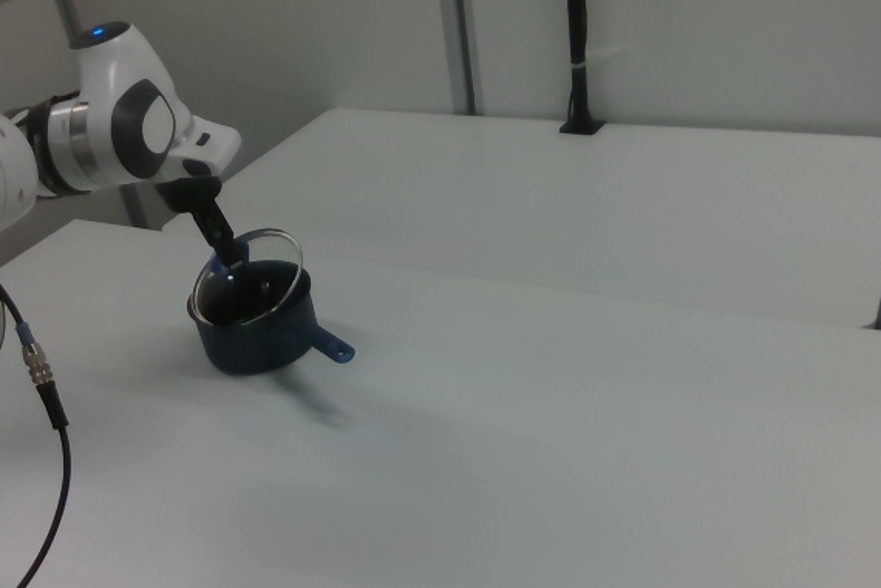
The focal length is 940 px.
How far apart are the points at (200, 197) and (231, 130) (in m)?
0.10
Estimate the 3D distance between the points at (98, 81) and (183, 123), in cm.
12.2
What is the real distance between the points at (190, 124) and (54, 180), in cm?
17.5
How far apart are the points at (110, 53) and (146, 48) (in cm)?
4.7
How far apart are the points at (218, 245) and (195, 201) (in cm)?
5.9
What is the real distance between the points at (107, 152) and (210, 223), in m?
0.21
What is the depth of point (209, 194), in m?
1.15
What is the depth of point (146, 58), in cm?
102.2
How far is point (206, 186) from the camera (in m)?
1.14
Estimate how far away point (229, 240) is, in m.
1.17
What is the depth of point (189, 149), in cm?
108.4
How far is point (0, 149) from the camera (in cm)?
75.4
